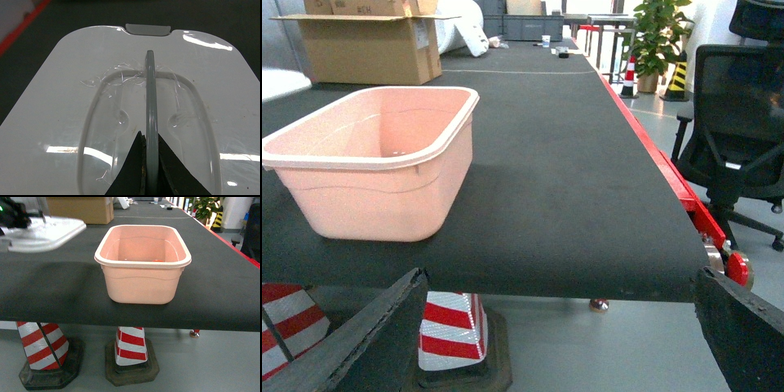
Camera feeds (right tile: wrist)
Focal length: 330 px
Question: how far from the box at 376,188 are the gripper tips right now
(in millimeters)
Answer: It measures 358 mm.

